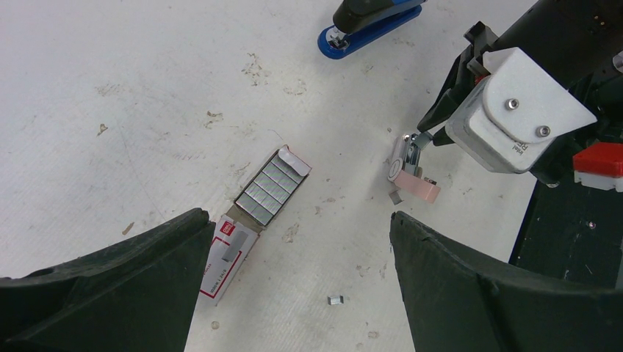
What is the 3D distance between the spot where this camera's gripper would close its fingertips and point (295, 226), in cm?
15.7

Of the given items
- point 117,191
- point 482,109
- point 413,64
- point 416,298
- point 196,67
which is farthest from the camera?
point 413,64

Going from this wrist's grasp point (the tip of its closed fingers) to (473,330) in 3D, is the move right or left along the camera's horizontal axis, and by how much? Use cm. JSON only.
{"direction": "right", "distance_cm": 4.2}

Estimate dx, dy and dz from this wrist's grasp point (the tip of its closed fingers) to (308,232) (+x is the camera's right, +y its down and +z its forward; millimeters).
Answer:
(4, 33, 156)

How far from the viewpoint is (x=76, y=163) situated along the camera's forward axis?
0.883 ft

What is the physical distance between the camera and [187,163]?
29.2 cm

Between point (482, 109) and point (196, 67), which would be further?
point (196, 67)

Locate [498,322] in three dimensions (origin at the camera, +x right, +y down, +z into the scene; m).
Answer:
(0.037, 0.028, 0.062)

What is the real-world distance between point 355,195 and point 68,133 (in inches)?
10.55

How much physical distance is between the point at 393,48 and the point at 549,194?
0.864 ft

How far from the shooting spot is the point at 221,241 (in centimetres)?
26.4

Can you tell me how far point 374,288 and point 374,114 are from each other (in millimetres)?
184

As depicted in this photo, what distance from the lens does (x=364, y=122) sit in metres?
0.348

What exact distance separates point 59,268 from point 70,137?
0.247m

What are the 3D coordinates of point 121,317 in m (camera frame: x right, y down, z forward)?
(-0.048, 0.035, 0.080)

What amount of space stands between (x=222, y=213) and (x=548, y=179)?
24.1 centimetres

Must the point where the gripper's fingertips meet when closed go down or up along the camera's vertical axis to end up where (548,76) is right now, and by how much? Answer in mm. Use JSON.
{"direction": "up", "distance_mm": 66}

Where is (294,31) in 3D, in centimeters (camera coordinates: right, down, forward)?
(-1.6, -16.5, 35.2)

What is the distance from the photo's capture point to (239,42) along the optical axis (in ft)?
1.091

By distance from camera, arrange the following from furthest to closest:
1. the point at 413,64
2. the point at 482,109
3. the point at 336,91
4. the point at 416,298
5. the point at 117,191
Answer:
the point at 413,64
the point at 336,91
the point at 117,191
the point at 482,109
the point at 416,298

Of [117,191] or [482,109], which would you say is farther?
[117,191]

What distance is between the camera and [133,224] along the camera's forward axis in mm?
270

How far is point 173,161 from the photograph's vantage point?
28.9cm

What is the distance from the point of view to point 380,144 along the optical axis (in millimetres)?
347

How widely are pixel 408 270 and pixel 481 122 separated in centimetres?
8.4

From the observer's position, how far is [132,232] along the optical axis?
26.8cm

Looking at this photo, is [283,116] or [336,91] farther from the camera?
[336,91]
